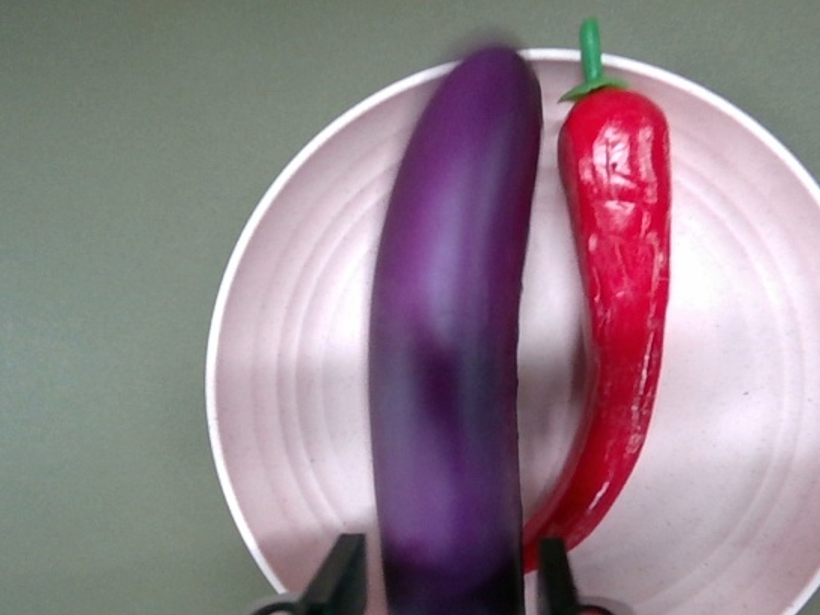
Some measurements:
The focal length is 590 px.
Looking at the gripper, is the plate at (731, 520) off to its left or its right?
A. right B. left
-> A.
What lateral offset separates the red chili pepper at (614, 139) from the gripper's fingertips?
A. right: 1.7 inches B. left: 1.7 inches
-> A.
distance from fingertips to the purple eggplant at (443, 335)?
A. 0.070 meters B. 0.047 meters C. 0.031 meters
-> A.
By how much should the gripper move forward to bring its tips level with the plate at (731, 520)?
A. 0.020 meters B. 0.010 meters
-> A.
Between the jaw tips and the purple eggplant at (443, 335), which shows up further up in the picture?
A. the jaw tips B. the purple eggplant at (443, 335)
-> B.
